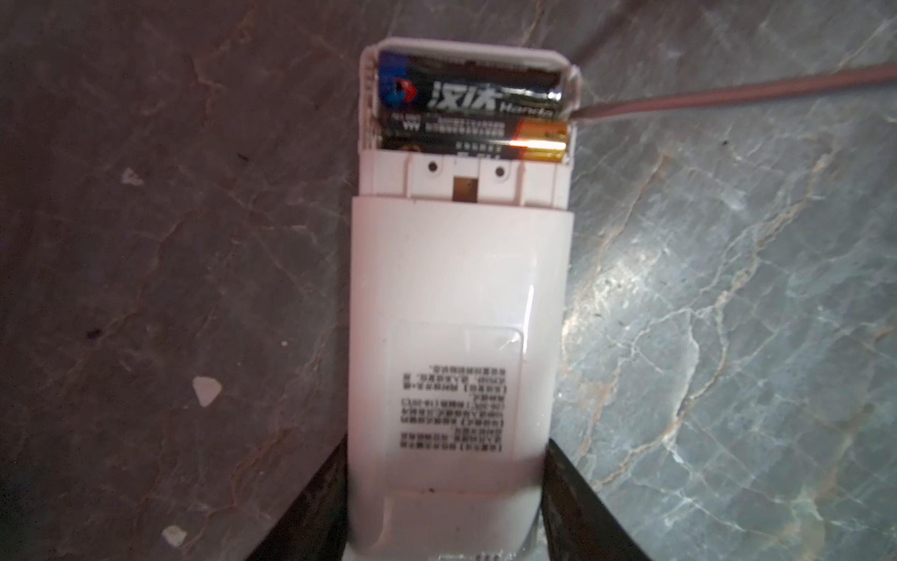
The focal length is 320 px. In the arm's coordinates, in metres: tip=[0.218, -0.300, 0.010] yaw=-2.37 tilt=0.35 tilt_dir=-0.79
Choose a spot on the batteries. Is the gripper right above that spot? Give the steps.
Batteries: at (466, 116)
Where the gripper would land: (442, 461)
Offset right in the picture ~ 0.006 m
Offset up in the picture ~ 0.088 m
Picture right, in the arm's axes = (cos(yaw), sin(yaw)) = (cos(-2.37), sin(-2.37)) = (-0.717, -0.697)
Picture up, in the arm's axes = (-sin(yaw), cos(yaw)) = (0.697, -0.717)
Move = offset right * picture right + offset up * picture up = 0.006 * (-0.717, -0.697) + 0.088 * (0.697, -0.717) = (0.057, -0.067) m
New position = tip + move = (0.218, -0.300) + (0.057, -0.067) = (0.275, -0.367) m
Length of the move = sqrt(0.057**2 + (-0.067)**2) = 0.088 m
Lined up (within 0.02 m)? 0.088 >= 0.02, so no
